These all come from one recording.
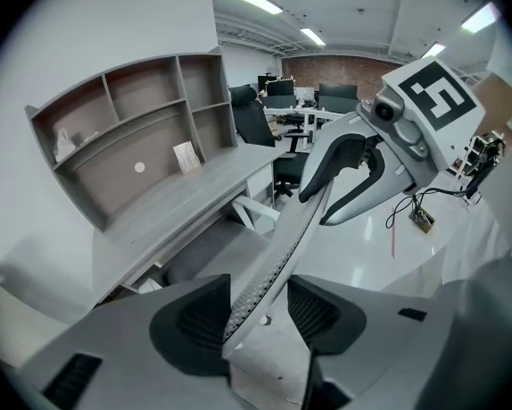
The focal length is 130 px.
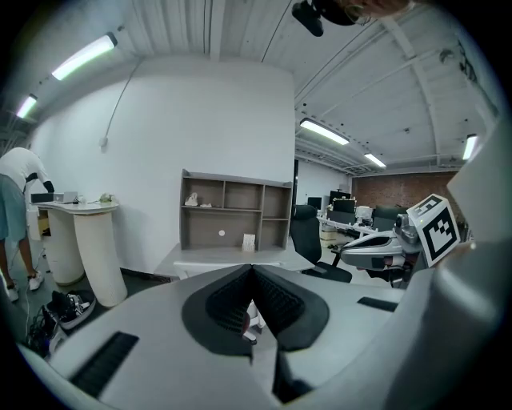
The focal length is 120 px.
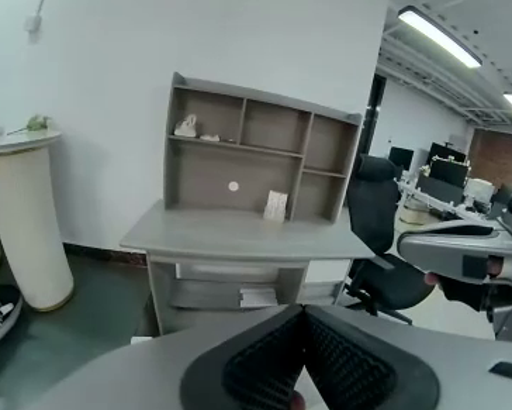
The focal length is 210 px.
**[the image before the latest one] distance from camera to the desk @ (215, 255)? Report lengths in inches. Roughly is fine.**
Close to 32 inches.

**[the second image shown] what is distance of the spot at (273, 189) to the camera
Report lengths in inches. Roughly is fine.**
The spot at (273, 189) sits about 43 inches away.

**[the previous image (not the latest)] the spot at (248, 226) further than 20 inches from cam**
yes

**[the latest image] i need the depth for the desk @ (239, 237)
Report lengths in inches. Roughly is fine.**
About 34 inches from the camera.

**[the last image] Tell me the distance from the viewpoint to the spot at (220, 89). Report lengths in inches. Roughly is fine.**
About 36 inches.

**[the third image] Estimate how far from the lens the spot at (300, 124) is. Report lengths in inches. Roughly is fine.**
Approximately 40 inches.

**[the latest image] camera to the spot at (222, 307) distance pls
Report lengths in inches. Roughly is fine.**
It's roughly 42 inches from the lens.

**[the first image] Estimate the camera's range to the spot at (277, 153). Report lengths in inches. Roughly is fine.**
I'd estimate 27 inches.

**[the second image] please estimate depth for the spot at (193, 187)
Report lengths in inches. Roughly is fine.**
It's roughly 36 inches from the lens.

